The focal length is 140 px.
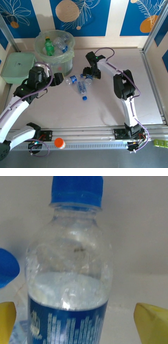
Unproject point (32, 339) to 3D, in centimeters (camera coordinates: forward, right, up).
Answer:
(8.1, -3.1, -4.9)

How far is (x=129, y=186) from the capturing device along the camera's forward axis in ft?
0.318

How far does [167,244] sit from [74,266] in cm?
7.6

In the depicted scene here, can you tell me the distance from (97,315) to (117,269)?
48mm

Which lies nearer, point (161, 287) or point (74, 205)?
point (74, 205)

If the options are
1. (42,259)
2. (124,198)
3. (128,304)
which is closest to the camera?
(42,259)

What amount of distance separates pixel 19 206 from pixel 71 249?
0.072m

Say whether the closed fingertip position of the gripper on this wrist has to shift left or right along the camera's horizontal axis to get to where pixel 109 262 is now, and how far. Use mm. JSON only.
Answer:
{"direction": "right", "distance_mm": 27}

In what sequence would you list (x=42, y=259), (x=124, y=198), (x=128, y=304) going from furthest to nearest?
(x=128, y=304) > (x=124, y=198) > (x=42, y=259)

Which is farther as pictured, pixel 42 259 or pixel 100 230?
pixel 100 230

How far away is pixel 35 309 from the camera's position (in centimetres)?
7.5

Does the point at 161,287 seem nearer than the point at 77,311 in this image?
No

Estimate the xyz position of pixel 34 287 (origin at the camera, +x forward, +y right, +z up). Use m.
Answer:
(0.074, -0.027, -0.015)

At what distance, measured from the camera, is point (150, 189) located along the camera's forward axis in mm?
96

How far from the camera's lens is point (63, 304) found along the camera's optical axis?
7.1cm

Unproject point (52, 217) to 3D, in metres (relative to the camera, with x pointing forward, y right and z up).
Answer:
(0.110, -0.026, 0.035)

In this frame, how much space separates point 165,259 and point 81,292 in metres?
0.075

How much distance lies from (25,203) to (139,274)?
0.110m

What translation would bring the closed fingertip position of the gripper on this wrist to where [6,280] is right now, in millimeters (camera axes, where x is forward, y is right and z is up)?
(9, -55, 18)

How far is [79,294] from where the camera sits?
72 millimetres

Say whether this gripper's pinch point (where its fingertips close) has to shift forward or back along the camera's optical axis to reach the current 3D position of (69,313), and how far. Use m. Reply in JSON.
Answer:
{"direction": "back", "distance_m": 0.022}

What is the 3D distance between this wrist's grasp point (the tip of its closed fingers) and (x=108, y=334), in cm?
6.8

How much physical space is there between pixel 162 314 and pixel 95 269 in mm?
43

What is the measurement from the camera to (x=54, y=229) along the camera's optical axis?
0.251 feet

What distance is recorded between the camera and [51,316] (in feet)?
0.235

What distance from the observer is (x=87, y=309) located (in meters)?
0.074

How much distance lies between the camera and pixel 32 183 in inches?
4.09
